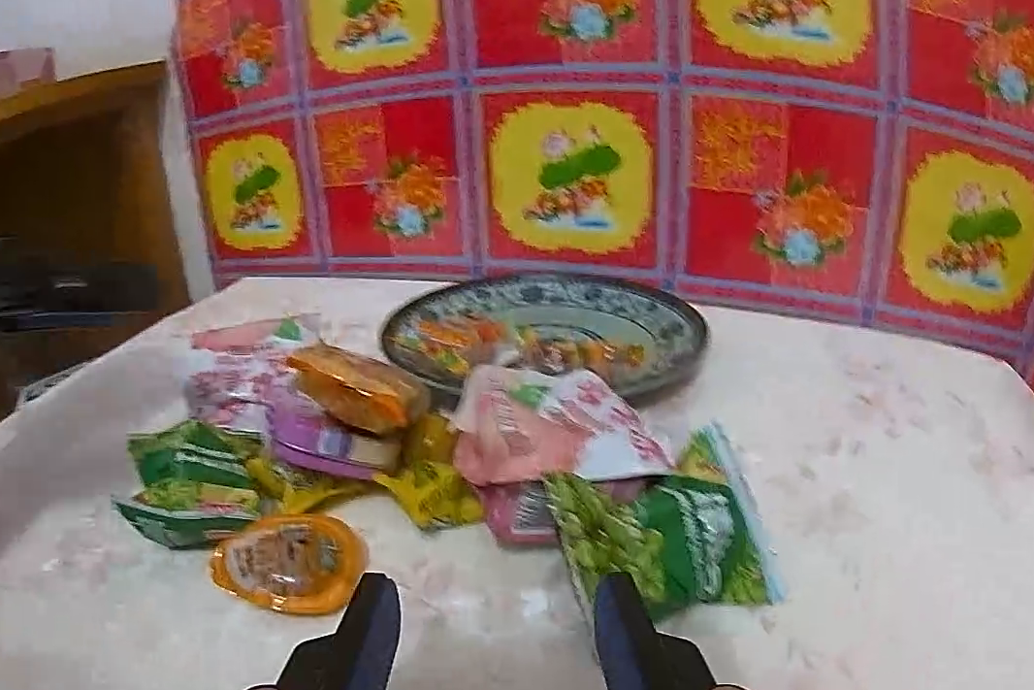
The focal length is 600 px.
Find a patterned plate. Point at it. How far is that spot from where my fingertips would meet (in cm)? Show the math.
Where the fingertips would meet: at (505, 597), depth ≈ 12.9 cm
Patterned plate: at (597, 318), depth ≈ 35.5 cm
Forward = object depth − fingertip depth = 35.5 − 12.9 = 22.6 cm
Right of the fingertips ≈ 5.8 cm
Down from the fingertips ≈ -10.6 cm
Distance = √(forward² + right² + down²) = √(22.6² + 5.8² + (-10.6)²) = 25.6 cm
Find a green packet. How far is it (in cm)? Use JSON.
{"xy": [684, 542], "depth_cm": 14.8}
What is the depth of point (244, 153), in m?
0.461
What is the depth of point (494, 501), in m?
0.183
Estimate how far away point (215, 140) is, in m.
0.462
